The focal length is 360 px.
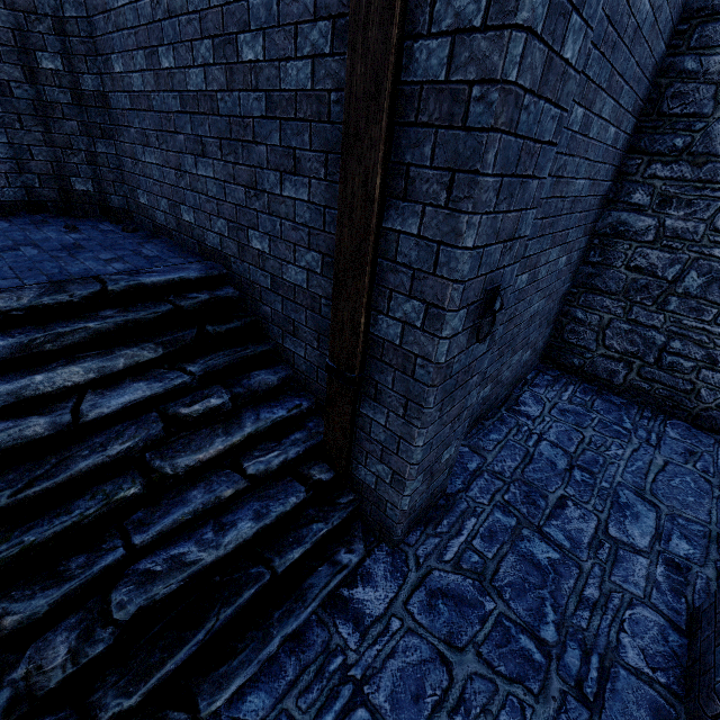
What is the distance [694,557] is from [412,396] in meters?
3.64

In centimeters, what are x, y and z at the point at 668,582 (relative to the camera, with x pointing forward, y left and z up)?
(341, -292, -210)

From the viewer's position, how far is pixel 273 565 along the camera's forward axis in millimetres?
2891

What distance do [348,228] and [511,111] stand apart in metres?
1.11

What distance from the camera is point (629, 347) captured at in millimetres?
5926

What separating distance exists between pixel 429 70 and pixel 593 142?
3.07m

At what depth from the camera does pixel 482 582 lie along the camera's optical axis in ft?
10.6

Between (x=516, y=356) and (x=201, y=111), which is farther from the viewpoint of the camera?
(x=516, y=356)

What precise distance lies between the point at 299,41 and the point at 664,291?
5.89m

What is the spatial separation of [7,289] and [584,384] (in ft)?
25.9

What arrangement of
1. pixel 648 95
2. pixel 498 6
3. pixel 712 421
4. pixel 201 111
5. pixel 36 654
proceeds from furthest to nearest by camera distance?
pixel 712 421, pixel 648 95, pixel 201 111, pixel 36 654, pixel 498 6

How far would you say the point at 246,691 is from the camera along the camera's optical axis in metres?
2.44

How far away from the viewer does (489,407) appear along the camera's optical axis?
529cm

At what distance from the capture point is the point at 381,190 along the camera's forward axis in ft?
7.22

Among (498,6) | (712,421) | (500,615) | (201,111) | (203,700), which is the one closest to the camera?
(498,6)

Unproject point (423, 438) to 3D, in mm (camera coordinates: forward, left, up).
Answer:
(2730, -482, -593)

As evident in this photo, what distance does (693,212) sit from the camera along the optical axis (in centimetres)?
493

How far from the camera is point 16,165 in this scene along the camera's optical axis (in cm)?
525

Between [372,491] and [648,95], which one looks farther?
[648,95]

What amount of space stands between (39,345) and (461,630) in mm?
4106

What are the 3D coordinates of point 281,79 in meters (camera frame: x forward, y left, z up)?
(2.74, 0.60, 2.14)

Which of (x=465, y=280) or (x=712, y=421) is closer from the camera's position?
(x=465, y=280)

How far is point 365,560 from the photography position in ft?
10.8
